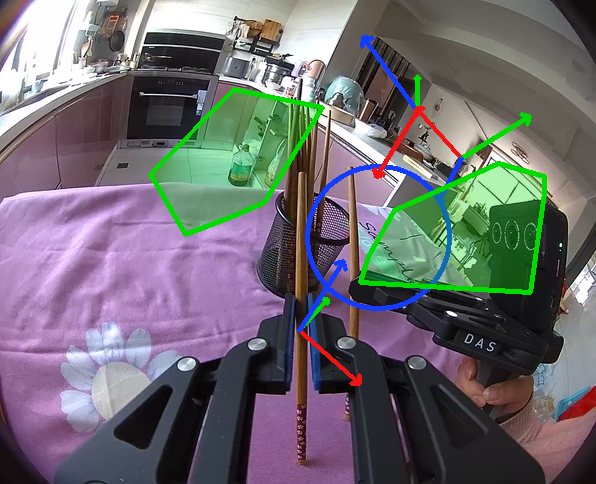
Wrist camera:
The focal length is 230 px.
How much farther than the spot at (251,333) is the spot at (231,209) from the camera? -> My estimate is 0.124 meters.
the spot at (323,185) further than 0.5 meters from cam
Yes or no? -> No.
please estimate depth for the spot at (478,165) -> Close to 4.553 meters.
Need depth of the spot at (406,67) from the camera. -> Around 2.888 meters.
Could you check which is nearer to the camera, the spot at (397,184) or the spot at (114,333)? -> That would be the spot at (114,333).
